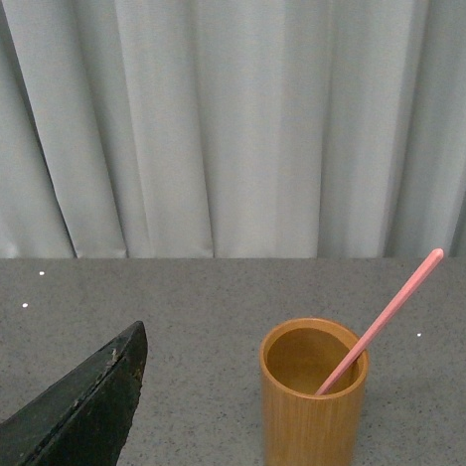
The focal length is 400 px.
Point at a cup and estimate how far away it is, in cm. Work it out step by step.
Pixel: (310, 429)
Opposite edges: (262, 397), (362, 397)
Size in the image = 362 − 262 = 100 px
Physical size ≈ 7.4 cm
Depth = focal length × physical size ÷ size in the image = 400 × 7.4 ÷ 100 = 29.6 cm
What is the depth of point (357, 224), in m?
0.65
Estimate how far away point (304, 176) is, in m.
0.58
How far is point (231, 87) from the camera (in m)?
0.53
